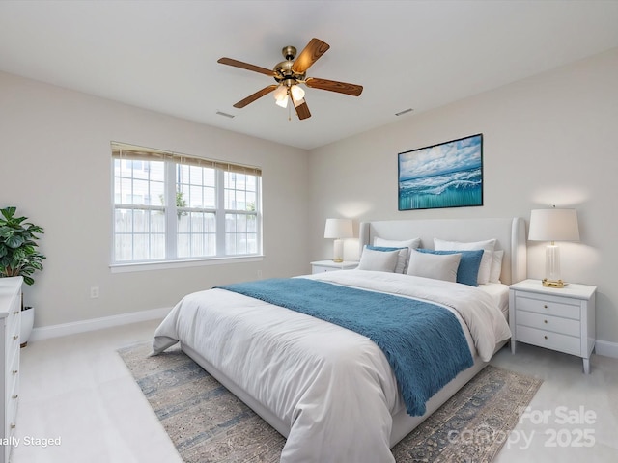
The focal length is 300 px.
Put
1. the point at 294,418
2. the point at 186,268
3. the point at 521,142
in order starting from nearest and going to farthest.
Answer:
the point at 294,418 < the point at 521,142 < the point at 186,268

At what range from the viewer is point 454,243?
3.27 meters

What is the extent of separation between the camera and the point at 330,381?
1.29m

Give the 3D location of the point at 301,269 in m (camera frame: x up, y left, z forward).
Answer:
(-0.69, 0.13, 5.44)

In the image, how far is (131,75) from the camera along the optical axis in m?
2.94

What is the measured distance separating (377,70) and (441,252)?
191 cm

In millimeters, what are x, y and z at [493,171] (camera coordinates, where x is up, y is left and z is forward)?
(655, -2006, 3242)

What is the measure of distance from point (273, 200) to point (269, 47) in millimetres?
2781

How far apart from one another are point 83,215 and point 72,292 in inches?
33.8

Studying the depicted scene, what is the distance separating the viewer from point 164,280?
3949 millimetres

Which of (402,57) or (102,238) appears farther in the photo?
(102,238)

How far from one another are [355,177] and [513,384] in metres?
3.32

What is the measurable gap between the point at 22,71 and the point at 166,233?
2132 millimetres

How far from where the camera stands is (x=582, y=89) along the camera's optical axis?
8.84 ft

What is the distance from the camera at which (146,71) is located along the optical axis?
2.87 meters

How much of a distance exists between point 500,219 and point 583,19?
1.70 meters

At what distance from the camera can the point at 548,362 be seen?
8.21ft

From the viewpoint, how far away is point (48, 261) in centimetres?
315

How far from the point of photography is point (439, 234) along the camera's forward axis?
3531mm

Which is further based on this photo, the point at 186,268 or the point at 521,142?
the point at 186,268

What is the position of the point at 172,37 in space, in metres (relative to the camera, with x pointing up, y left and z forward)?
(1.54, 1.08, 2.36)

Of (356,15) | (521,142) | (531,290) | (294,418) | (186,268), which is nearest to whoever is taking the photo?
(294,418)
